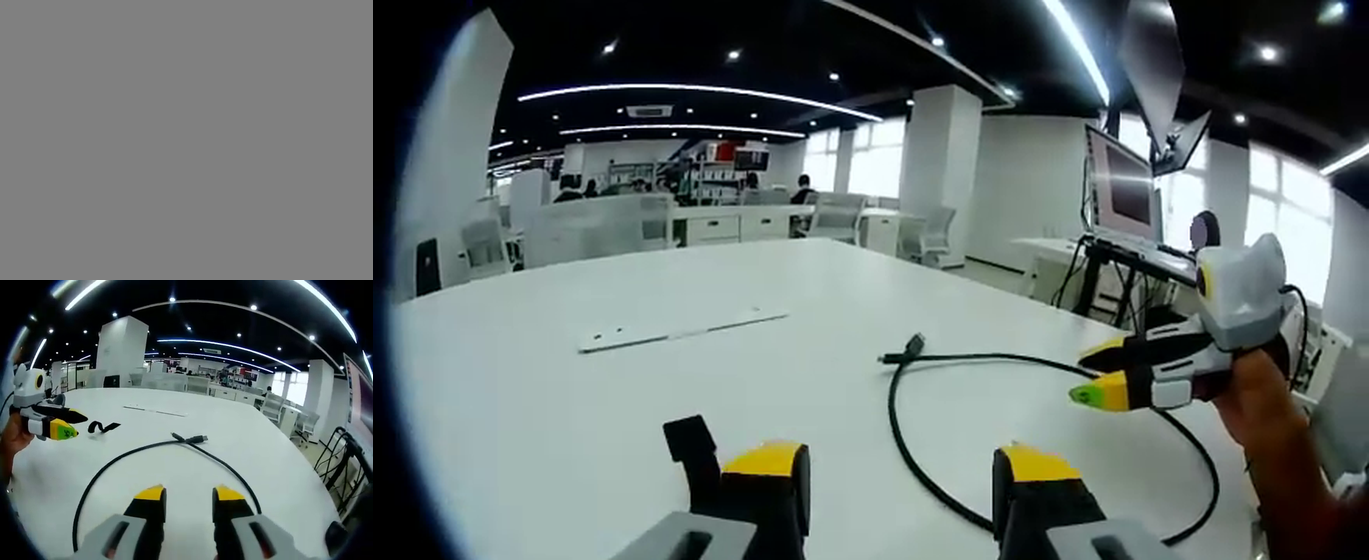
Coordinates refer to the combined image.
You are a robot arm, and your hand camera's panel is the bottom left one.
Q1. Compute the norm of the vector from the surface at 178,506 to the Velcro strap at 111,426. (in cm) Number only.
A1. 29.3

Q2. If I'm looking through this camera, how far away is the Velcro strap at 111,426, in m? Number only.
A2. 0.309

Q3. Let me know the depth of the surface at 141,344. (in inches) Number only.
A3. 103.3

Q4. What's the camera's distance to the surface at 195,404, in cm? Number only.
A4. 64.9

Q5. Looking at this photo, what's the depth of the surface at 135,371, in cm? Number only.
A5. 230.3

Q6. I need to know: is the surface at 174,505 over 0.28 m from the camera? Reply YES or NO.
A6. NO

